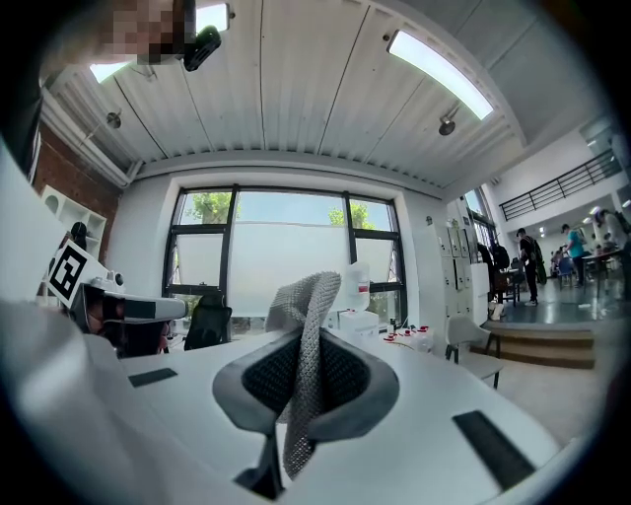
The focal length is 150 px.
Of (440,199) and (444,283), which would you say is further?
(440,199)

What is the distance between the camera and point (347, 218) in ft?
7.072

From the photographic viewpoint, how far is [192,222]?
1.802 m

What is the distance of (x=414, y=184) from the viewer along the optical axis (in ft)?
7.042

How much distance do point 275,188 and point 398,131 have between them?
1824mm

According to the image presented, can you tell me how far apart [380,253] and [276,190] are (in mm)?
1874

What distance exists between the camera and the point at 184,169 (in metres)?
1.532

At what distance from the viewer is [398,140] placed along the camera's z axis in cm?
148.4

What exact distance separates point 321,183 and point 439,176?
2166 millimetres

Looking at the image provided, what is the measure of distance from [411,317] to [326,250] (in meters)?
1.652

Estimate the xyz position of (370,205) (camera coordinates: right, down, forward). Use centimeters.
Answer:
(99.7, -87.2, 239.6)

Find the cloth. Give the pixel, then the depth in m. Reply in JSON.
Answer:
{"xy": [303, 345], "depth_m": 0.088}

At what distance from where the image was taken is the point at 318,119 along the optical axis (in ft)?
4.278

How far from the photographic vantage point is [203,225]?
178.0 centimetres

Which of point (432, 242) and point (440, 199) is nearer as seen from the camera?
point (432, 242)

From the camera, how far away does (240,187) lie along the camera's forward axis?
195.8 centimetres

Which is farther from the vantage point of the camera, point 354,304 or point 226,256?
point 226,256

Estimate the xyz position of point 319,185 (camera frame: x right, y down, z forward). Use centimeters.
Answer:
(11.4, -105.5, 210.6)
